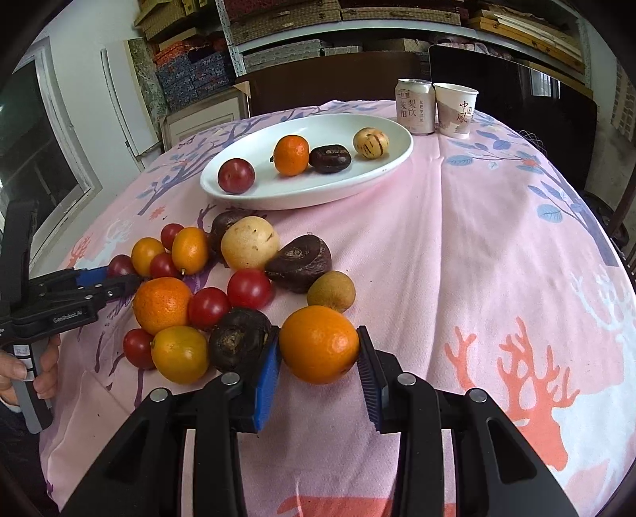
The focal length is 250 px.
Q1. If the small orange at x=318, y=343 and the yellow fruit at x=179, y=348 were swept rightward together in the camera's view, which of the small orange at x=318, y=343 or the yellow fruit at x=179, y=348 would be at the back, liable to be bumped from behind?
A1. The yellow fruit.

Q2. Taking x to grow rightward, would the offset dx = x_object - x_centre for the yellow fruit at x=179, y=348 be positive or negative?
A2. Negative.

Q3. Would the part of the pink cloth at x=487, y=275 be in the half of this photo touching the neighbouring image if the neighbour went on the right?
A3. Yes.

